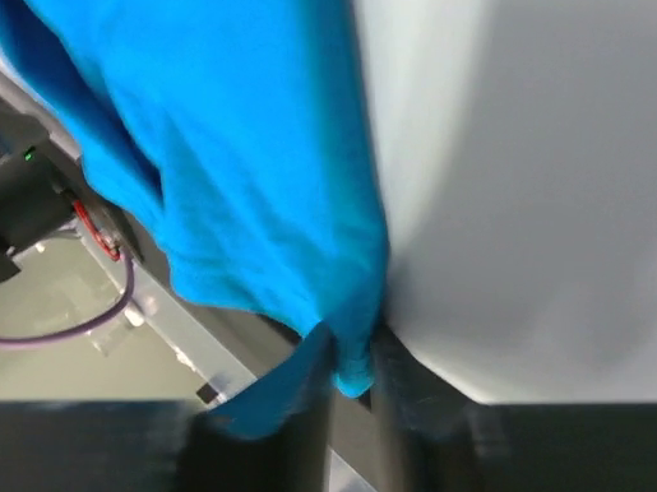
Find the distance between the surface at (426, 343) and the camera. Measure in centimeters. Reply in plain English.
Answer:
Along the camera's viewing axis, the surface at (426, 343) is 15.1 cm out.
Could you estimate how far the t-shirt located at (222, 121) is from the camera? Measure in centimeters. Reply in plain English.
Answer:
The camera depth at the t-shirt located at (222, 121) is 13.9 cm.
Which of these is closer to the viewer: the surface at (343, 147) or the surface at (200, 213)? Reply in plain English.
Answer:
Of the surface at (343, 147) and the surface at (200, 213), the shallower in depth is the surface at (343, 147).
distance camera the surface at (366, 138)
Measure in centimeters. Reply in plain English.
Answer:
Measured from the camera, the surface at (366, 138) is 11.5 cm away.
depth from camera for the surface at (69, 32)
Measure in centimeters. Reply in plain English.
Answer:
The surface at (69, 32) sits 16.7 cm from the camera.
